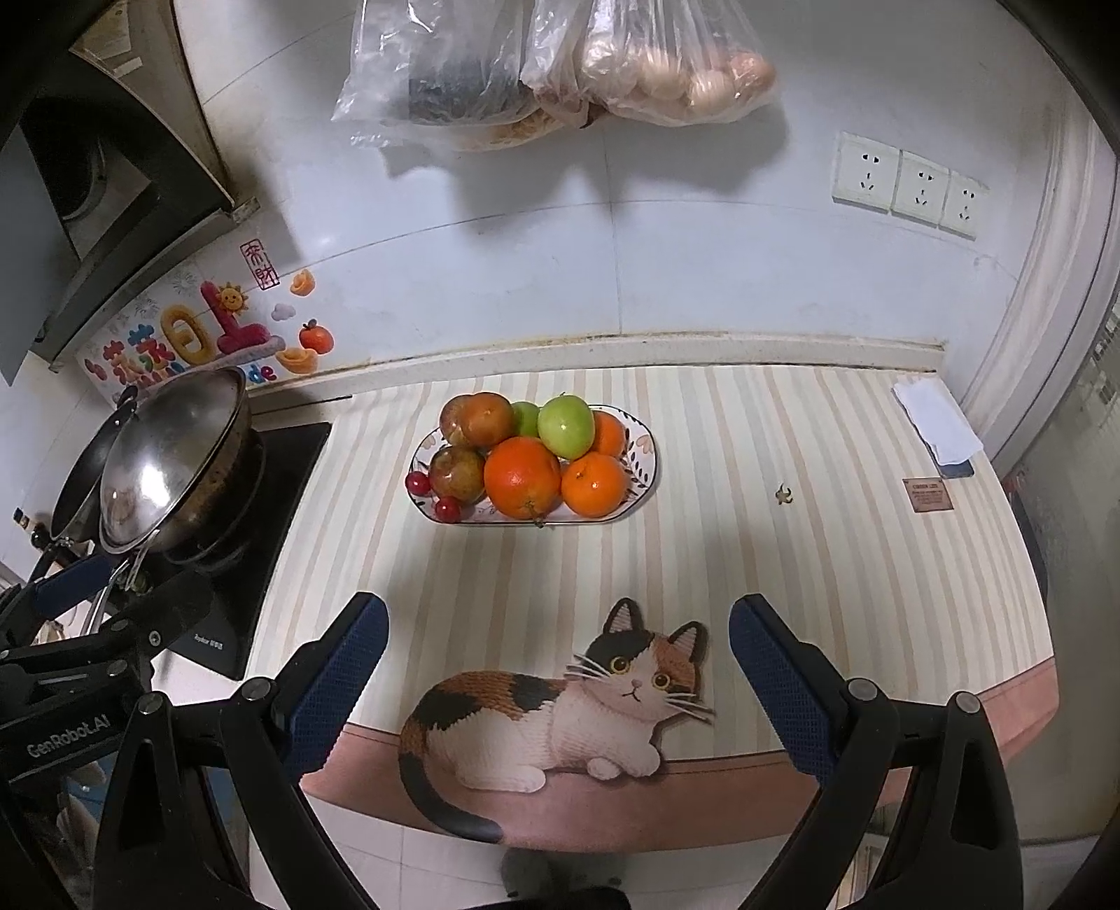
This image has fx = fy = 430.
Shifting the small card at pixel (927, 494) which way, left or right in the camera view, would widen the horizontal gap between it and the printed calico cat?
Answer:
right
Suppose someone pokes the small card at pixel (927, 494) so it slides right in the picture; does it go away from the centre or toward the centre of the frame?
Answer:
away from the centre
